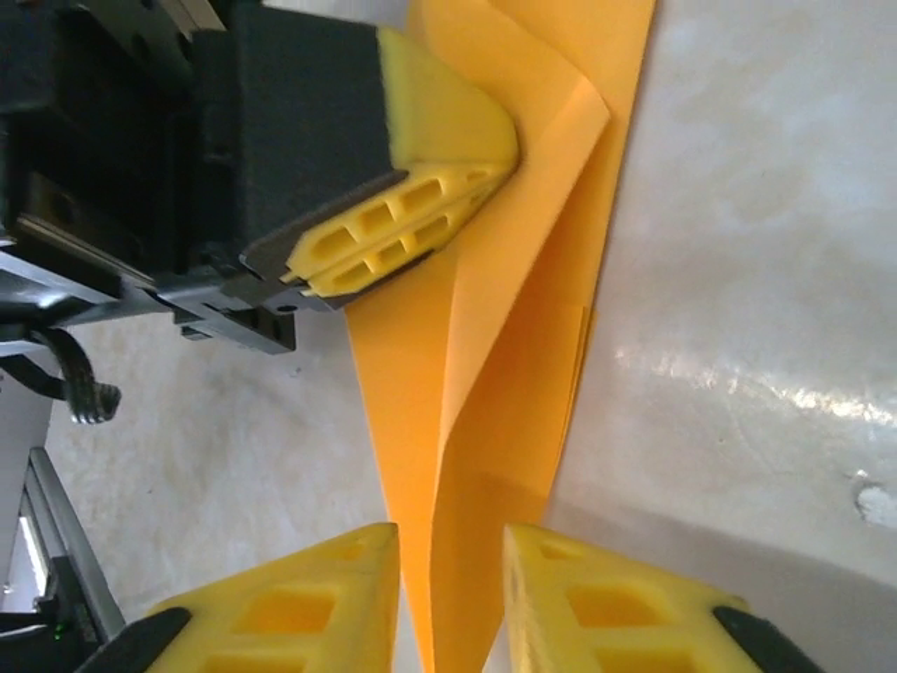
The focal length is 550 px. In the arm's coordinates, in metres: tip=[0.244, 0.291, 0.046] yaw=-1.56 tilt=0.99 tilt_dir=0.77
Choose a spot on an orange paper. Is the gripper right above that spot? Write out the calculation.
Orange paper: pixel (468, 347)
Going straight down, the gripper lands at: (575, 529)
Offset right in the image ≈ -0.023 m
Offset up in the image ≈ 0.042 m
Image right, in the arm's axes = (cos(yaw), sin(yaw)) = (cos(-1.56), sin(-1.56)) = (0.011, -1.000)
Image up, in the arm's axes = (-sin(yaw), cos(yaw)) = (1.000, 0.011)
Move = offset right × image right + offset up × image up = -0.023 × (0.011, -1.000) + 0.042 × (1.000, 0.011) = (0.042, 0.023) m
Target = tip + move = (0.244, 0.291) + (0.042, 0.023) = (0.286, 0.314) m
Distance to move = √(0.042² + 0.023²) = 0.048 m
Lined up (within 0.02 m)? 0.048 ≥ 0.02, so no
